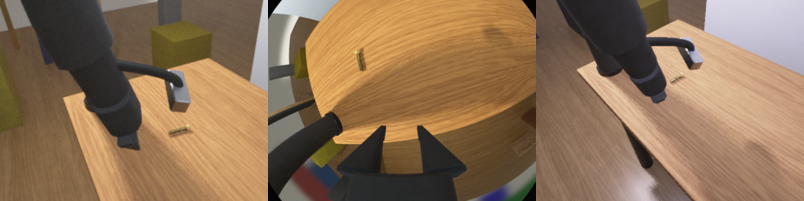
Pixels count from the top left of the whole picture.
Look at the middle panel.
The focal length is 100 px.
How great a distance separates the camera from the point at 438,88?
0.177 metres

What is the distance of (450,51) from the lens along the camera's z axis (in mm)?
152

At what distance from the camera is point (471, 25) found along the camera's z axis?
0.120 metres

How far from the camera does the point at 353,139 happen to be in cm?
28.1

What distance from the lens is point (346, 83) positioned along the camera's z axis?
0.741ft

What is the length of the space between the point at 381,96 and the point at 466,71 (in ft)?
0.604

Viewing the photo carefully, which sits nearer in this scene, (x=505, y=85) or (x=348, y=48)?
(x=505, y=85)

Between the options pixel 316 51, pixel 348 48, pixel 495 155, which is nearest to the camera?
pixel 348 48

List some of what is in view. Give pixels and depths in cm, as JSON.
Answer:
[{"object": "bolt", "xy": [359, 59], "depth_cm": 18.8}]

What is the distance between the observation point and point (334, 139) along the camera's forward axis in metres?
0.321

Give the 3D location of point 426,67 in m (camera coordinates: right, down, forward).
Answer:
(0.047, -0.061, 0.172)

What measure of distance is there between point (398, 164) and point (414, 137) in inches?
62.61

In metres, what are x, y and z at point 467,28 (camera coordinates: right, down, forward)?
(0.132, -0.144, 0.126)

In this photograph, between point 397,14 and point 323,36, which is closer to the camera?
point 397,14

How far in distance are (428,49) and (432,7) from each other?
10.2 cm

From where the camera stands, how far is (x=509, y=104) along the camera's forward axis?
13.5 cm

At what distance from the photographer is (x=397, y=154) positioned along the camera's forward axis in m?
1.360

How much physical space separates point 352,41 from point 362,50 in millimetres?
46
